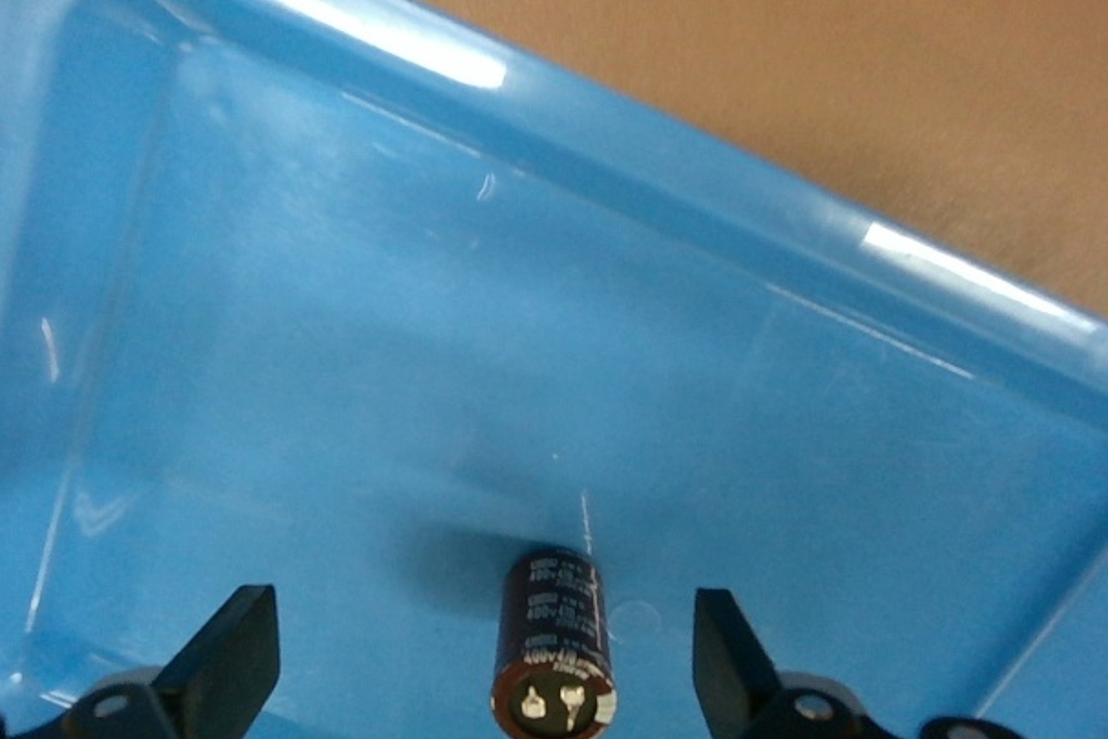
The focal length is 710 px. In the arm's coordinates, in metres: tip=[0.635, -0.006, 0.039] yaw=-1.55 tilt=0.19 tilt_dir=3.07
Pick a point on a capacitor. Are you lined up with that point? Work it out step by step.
Capacitor: at (557, 648)
Where the gripper would land: (496, 531)
Gap right in the image: about 0.017 m
Gap up in the image: about -0.006 m
Image right, in the arm's axes = (cos(yaw), sin(yaw)) = (cos(-1.55), sin(-1.55)) = (0.021, -1.000)
Image up, in the arm's axes = (-sin(yaw), cos(yaw)) = (1.000, 0.021)
Move = gap right * image right + gap up * image up = 0.017 * (0.021, -1.000) + (-0.006) * (1.000, 0.021) = (-0.006, -0.017) m
New position = tip + move = (0.635, -0.006) + (-0.006, -0.017) = (0.629, -0.023) m
Distance to move = sqrt((-0.006)^2 + (-0.017)^2) = 0.018 m
Lined up (within 0.02 m)? 0.018 < 0.02, so yes
